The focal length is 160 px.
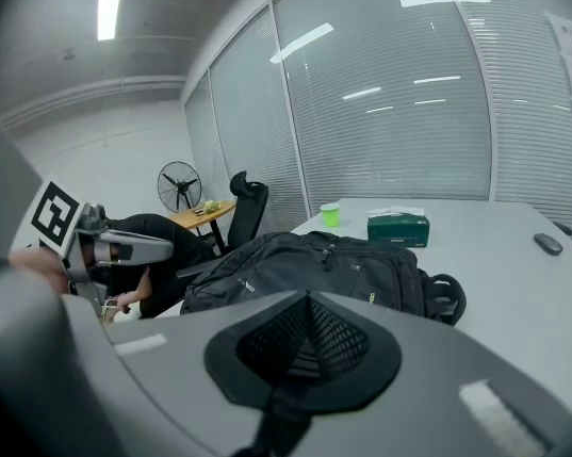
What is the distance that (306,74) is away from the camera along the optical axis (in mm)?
721

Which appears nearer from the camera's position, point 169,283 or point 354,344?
point 354,344

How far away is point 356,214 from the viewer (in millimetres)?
628

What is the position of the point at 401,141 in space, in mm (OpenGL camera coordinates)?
(540, 414, -581)

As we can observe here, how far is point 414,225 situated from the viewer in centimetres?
30.9

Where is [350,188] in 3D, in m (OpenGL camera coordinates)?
(0.379, 0.237, -0.872)

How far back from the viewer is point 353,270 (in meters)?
0.295

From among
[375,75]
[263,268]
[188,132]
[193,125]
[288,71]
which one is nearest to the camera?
[263,268]

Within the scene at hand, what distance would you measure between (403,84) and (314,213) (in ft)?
3.067

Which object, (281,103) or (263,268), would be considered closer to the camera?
(263,268)

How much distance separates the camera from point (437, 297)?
15.7 cm

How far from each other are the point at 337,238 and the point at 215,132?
1912mm

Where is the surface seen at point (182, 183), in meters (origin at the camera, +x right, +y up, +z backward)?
(-1.551, 0.632, -2.178)

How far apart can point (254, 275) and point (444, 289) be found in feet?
1.039

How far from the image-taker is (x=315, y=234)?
0.437 meters

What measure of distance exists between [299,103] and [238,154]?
846 mm

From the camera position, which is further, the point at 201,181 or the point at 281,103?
the point at 201,181

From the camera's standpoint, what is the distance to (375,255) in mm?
280

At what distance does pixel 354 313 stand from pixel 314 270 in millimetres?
248

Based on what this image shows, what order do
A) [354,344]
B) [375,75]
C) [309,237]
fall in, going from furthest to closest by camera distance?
[375,75], [309,237], [354,344]

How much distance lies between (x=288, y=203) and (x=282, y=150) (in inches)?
16.37

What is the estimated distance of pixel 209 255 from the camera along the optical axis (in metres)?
0.964

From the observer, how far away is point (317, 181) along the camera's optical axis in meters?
1.009
